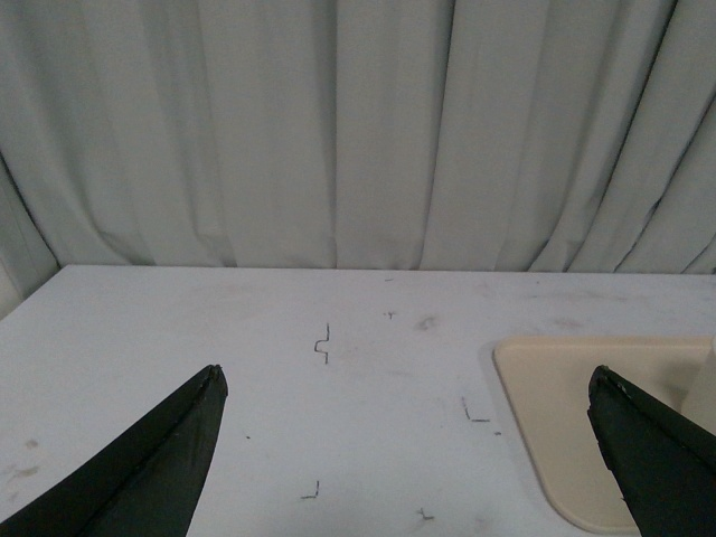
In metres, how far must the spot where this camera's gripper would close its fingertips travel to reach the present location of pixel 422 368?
0.38

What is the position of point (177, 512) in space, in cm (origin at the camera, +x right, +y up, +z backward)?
(-3.3, -4.3, -8.1)

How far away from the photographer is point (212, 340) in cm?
50.6

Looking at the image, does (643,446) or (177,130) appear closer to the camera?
(643,446)

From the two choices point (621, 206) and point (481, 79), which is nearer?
point (481, 79)

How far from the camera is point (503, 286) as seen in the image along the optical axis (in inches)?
24.00

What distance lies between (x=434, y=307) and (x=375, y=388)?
165mm

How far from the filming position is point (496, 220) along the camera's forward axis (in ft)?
1.88

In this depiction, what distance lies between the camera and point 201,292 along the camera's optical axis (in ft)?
1.94

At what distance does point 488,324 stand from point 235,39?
1.368ft

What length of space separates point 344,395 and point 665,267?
1.672 feet

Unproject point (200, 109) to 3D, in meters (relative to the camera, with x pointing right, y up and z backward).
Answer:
(-0.175, 0.185, -0.495)

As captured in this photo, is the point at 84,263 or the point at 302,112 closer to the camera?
the point at 302,112

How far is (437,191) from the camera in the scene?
54.4 cm

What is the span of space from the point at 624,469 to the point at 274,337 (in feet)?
1.47

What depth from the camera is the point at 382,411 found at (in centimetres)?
41.7

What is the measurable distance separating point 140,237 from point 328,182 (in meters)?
0.27

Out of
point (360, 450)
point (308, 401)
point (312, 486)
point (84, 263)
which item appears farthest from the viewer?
point (84, 263)

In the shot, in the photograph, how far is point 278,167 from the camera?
1.732ft

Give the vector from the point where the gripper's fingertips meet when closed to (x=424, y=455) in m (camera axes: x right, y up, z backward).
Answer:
(0.047, -0.131, -0.273)

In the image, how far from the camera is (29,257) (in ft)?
1.93

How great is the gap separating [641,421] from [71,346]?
0.56m

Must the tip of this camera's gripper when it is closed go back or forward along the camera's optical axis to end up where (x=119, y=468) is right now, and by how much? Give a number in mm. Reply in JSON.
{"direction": "back", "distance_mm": 34}

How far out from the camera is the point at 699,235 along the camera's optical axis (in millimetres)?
590

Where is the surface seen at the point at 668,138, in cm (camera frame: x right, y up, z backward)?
(35.0, 15.4, -49.8)

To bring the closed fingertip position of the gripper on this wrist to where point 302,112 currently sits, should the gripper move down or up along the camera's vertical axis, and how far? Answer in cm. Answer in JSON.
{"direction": "up", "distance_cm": 20.1}

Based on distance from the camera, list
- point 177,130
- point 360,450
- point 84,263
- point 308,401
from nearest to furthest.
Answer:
point 360,450
point 308,401
point 177,130
point 84,263
